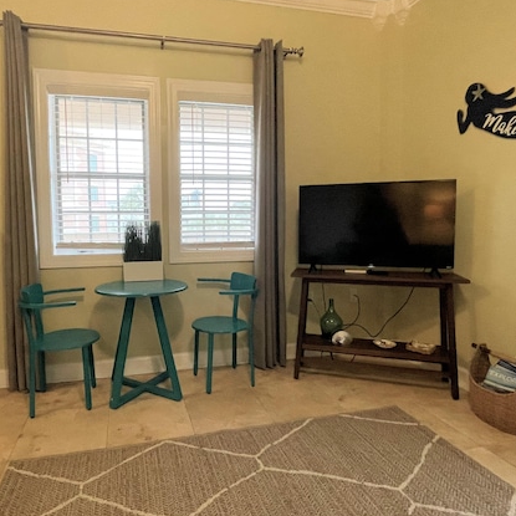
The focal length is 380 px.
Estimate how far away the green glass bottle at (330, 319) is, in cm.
282.8
